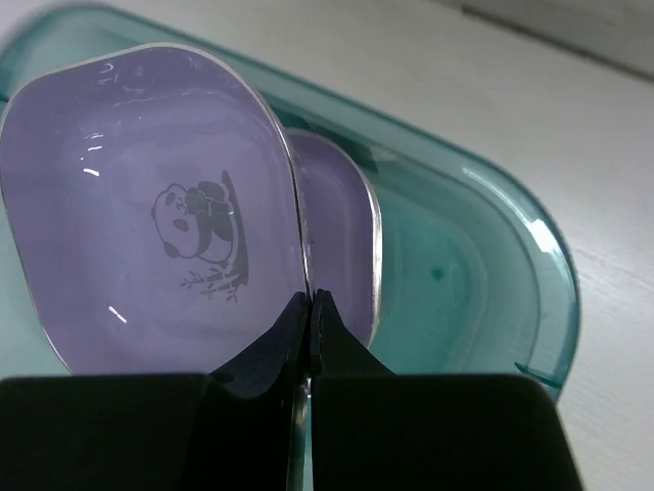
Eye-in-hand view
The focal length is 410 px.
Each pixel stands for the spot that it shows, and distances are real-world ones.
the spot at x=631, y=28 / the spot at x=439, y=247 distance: 16.7 cm
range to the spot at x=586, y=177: 24.0 cm
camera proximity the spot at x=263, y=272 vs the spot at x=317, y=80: The spot at x=263, y=272
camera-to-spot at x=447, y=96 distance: 26.0 cm
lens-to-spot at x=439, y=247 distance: 26.2 cm
